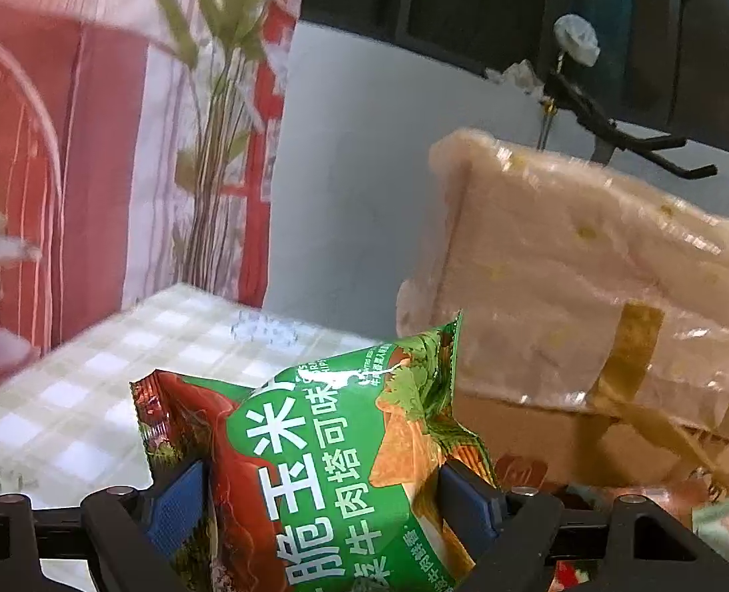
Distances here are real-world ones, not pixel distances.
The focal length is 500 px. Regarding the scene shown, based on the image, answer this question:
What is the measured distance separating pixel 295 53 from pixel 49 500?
1.10 metres

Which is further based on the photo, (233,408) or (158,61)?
(158,61)

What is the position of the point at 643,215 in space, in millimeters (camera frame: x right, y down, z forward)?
(145, -45, 229)

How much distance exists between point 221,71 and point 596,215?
0.56 meters

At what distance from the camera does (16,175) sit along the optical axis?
0.34 metres

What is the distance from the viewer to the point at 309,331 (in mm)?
545

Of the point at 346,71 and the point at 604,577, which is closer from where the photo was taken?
the point at 604,577

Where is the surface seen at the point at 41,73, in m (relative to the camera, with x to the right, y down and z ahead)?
(-0.269, -0.201, 0.331)

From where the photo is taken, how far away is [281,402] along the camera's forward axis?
0.412 feet

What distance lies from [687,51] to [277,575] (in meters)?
1.90

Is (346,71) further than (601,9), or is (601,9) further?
(601,9)

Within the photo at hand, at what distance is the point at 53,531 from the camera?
0.247 feet

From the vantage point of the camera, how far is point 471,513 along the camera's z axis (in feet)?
0.35

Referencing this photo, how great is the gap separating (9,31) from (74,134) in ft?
0.43

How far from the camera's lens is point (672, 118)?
139.3 centimetres

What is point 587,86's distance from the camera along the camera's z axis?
164.1 cm

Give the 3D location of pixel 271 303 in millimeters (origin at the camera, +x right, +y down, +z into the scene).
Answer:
(-239, 19, 1275)

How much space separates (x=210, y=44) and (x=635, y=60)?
5.459ft

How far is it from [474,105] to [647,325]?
1.39 meters

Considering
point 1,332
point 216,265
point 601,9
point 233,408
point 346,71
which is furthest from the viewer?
point 601,9

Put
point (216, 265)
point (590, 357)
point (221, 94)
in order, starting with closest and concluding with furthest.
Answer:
point (590, 357), point (221, 94), point (216, 265)

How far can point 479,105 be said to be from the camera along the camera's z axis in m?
1.49

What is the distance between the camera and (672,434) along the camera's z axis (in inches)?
9.03
